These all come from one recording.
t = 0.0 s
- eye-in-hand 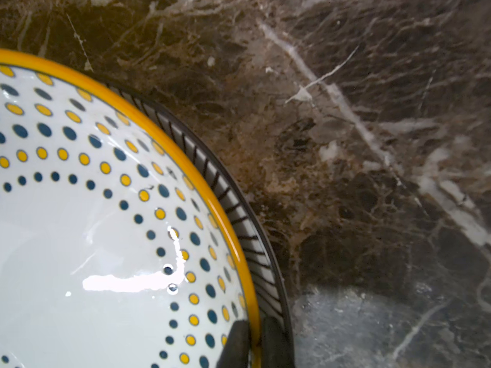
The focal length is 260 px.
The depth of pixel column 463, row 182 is 100 millimeters.
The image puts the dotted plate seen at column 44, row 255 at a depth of 137 millimeters.
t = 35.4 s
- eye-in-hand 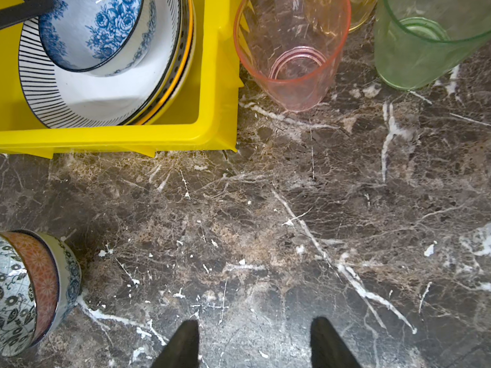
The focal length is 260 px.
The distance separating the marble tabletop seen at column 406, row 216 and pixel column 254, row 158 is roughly 154 millimeters.
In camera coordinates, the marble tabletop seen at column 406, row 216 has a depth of 231 millimeters.
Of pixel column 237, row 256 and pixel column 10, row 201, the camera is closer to pixel column 237, row 256.
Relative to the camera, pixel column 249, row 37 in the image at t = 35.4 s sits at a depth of 216 millimeters.
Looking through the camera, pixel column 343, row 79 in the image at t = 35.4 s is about 257 millimeters away.
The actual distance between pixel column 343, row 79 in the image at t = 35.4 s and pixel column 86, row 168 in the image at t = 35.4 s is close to 322 millimeters.
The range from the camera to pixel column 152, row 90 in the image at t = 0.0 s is 136 millimeters.
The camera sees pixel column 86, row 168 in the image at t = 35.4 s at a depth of 341 millimeters.
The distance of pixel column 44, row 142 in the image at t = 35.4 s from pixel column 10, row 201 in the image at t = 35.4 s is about 219 millimeters.
